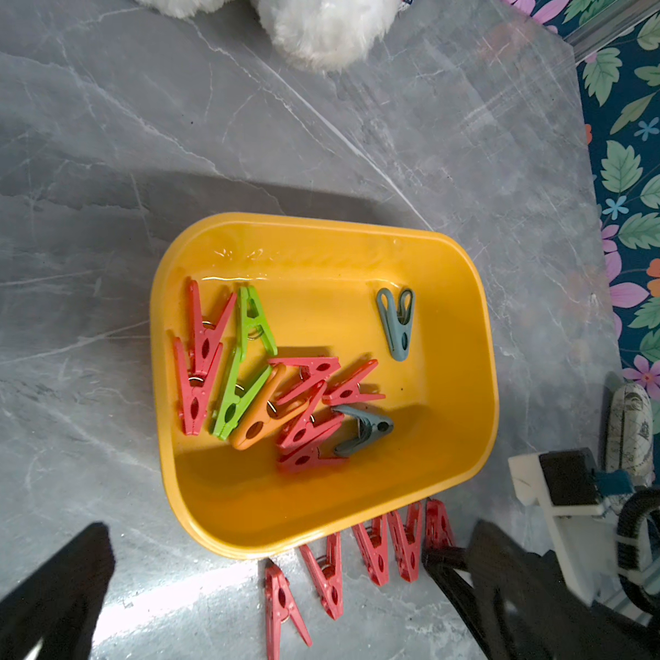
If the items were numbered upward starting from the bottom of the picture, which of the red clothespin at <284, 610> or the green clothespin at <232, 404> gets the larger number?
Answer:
the green clothespin
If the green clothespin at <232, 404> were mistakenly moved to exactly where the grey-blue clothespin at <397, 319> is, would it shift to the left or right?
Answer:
right
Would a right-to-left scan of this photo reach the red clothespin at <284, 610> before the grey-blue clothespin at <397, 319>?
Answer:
no
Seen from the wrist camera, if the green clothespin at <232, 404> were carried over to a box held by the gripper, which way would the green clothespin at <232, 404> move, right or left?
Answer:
right
